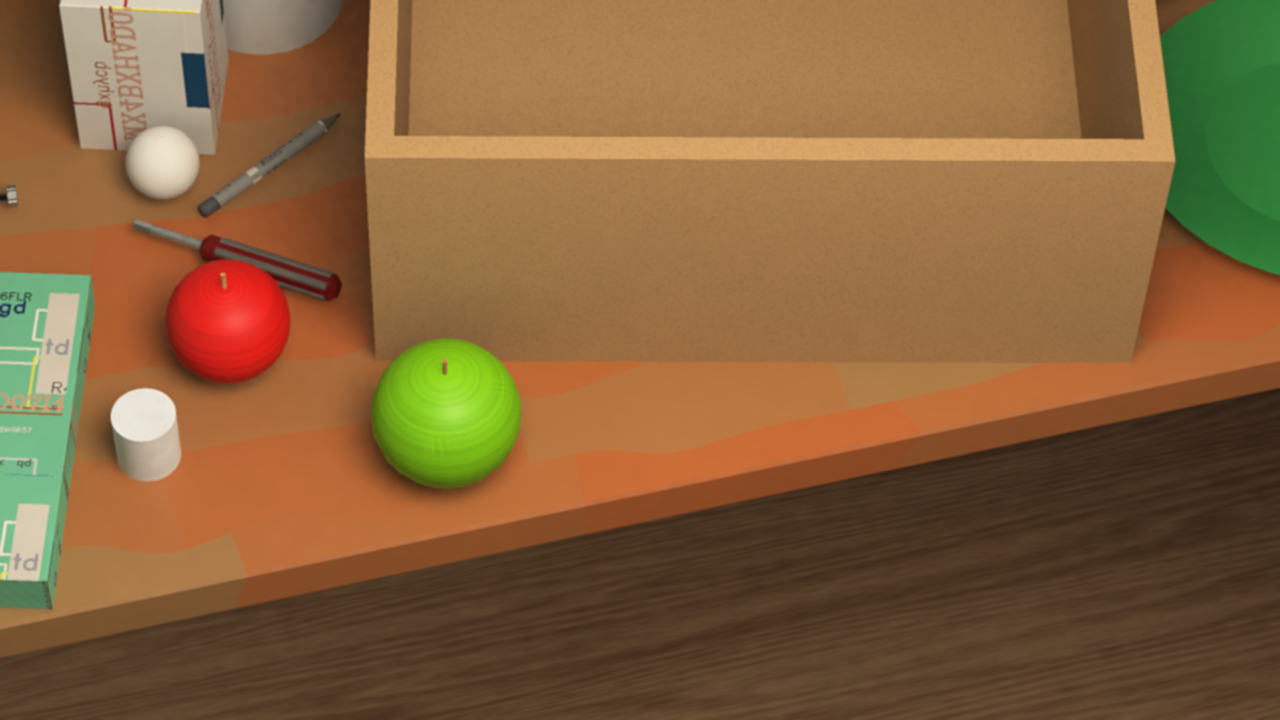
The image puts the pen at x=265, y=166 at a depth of 206 centimeters.
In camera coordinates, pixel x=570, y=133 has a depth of 208 centimeters.
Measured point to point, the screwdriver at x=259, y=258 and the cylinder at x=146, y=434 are 14 centimeters apart.
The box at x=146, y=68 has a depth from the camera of 201 centimeters.
